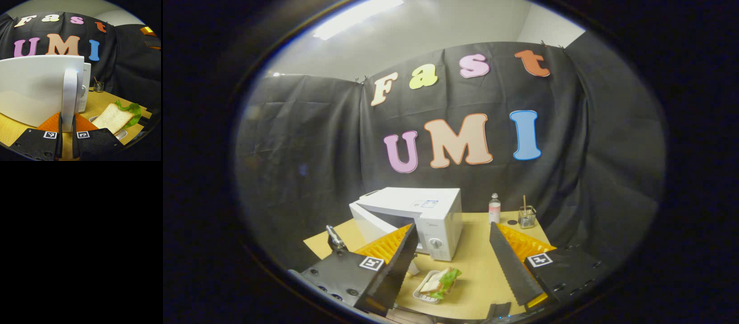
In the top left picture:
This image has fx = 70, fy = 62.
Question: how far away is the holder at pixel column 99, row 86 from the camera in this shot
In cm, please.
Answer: 65.0 cm

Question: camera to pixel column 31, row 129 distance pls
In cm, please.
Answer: 5.1 cm

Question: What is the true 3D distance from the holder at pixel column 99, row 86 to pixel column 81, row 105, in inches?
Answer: 16.2 in

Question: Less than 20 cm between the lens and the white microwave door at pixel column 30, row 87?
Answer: Yes

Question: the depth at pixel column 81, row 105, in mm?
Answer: 277 mm

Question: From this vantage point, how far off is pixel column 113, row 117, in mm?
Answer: 172 mm

